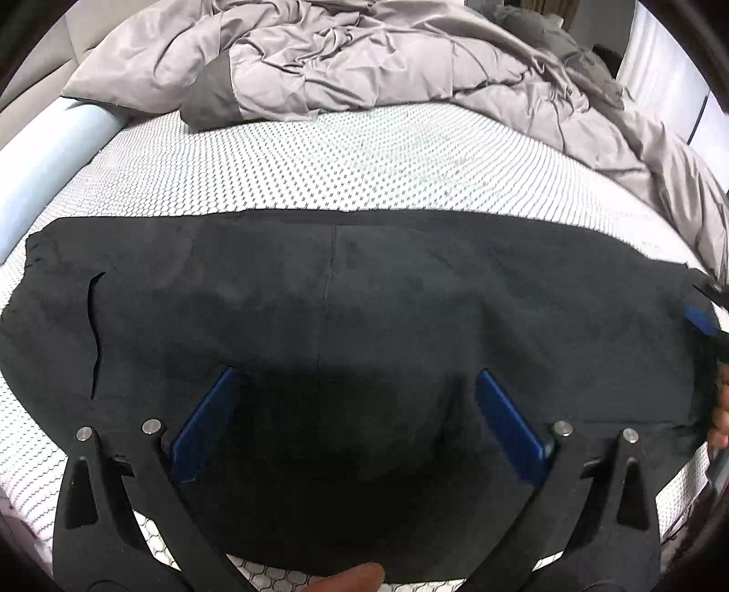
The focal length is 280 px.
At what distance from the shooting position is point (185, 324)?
16.1 cm

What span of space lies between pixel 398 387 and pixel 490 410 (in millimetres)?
57

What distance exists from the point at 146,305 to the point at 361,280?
0.526 ft

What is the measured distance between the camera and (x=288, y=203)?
0.834ft

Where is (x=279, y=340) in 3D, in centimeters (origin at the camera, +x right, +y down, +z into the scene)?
(-4.5, 2.8, 15.8)

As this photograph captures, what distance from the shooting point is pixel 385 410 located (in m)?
0.14

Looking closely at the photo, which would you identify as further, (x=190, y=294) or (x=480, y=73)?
(x=480, y=73)

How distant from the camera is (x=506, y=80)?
0.40 meters

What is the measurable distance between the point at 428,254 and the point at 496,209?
138 mm

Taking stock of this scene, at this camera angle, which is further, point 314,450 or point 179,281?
point 179,281

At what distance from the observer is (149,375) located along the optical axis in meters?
0.14

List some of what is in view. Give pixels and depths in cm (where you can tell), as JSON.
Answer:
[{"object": "white honeycomb mattress", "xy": [365, 160], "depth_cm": 30.8}, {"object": "pale blue pillow", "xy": [50, 160]}, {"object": "black pants", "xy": [356, 310]}, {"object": "rumpled grey duvet", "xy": [387, 59], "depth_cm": 36.4}]

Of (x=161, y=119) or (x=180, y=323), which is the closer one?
(x=180, y=323)

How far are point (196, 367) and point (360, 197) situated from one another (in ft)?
0.68

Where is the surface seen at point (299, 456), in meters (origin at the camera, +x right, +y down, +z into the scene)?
(-0.029, 0.082, 0.122)

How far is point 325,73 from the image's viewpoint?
1.149 ft

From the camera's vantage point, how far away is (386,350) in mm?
156

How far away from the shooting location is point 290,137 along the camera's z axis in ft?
1.09
